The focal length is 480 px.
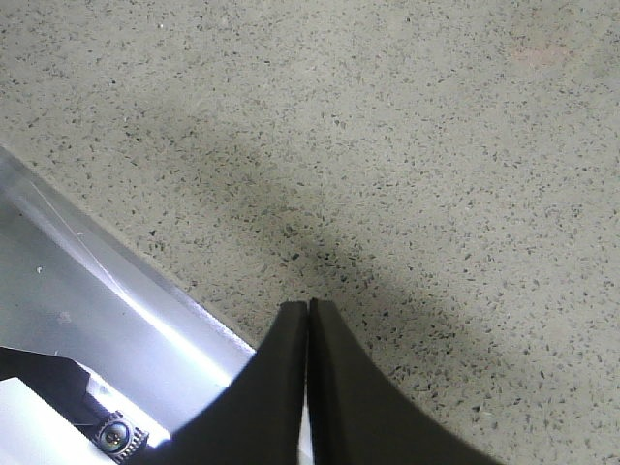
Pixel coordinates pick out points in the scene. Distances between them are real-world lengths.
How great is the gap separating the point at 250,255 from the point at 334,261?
0.04 meters

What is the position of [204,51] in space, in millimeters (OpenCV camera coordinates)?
(-58, -96, 272)

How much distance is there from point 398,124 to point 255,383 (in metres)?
0.21

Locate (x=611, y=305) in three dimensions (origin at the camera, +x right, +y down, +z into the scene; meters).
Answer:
(0.145, 0.040, 0.229)

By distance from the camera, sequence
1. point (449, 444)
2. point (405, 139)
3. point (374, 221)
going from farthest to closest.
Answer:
point (405, 139), point (374, 221), point (449, 444)

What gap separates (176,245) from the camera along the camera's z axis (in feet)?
0.73

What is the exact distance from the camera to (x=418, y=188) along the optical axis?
0.25 metres

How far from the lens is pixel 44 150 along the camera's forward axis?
0.24 metres

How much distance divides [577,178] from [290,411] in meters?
0.24

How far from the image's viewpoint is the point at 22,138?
0.24 metres

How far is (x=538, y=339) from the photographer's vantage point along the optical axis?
0.719 feet

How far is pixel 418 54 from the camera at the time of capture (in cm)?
28.6

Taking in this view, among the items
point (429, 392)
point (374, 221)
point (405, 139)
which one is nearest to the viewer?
point (429, 392)

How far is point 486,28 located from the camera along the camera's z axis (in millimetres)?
300

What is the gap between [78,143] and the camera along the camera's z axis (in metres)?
0.24

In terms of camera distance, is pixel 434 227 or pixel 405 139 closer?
pixel 434 227

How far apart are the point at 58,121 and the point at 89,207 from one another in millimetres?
53

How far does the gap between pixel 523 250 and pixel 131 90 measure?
0.22 metres

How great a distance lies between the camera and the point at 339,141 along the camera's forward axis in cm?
25.6

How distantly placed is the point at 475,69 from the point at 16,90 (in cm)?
25.4

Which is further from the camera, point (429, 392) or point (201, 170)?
point (201, 170)

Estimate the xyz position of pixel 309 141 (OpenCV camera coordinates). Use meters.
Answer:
(0.001, -0.042, 0.254)

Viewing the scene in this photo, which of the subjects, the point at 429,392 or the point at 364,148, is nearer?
the point at 429,392
